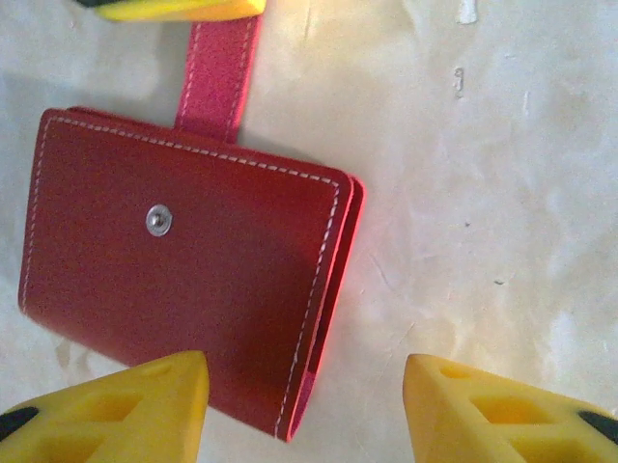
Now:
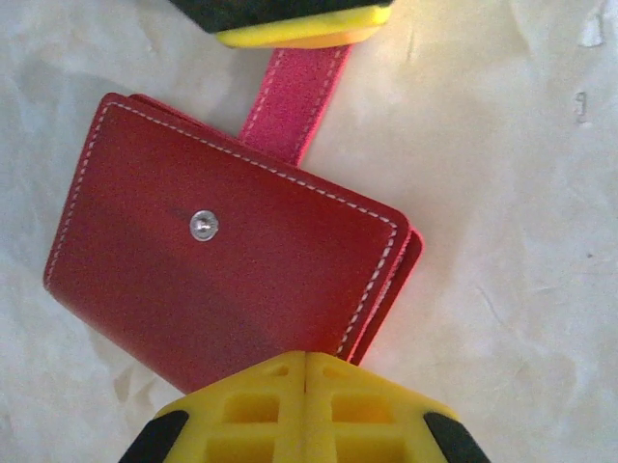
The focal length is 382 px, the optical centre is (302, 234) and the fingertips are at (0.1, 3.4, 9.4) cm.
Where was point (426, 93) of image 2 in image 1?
[326, 67]
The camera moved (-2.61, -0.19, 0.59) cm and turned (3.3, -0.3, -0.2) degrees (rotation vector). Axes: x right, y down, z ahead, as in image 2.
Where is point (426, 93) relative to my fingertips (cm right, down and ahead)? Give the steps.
Same point in image 1: (326, 67)
Lens distortion: small
With the camera's turn undone = (326, 67) rotated by (-3.3, 0.3, 0.2) degrees = (328, 93)
Shift in x = 328 − 426 = -98 px
Pixels from centre = 328 − 302 = 26 px
Depth = (focal length × move right − pixels from centre × move ahead) ÷ shift = (382 × (-2.61) − 26 × 0.59) ÷ (-98) = (-997.02 − 15.34) ÷ (-98) = -1012.36 ÷ (-98) = 10.3 cm
Right of the camera = (x − centre x) × depth ÷ focal length = (426 − 302) × 10.3 ÷ 382 = 3.3 cm
Down from the camera = (y − centre y) × depth ÷ focal length = (93 − 234) × 10.3 ÷ 382 = -3.8 cm
Offset = (right, down, depth) − fingertips = (3.3, -3.8, 10.3) − (0.1, 3.4, 9.4) = (3.2, -7.2, 0.9) cm
Between the fingers? no
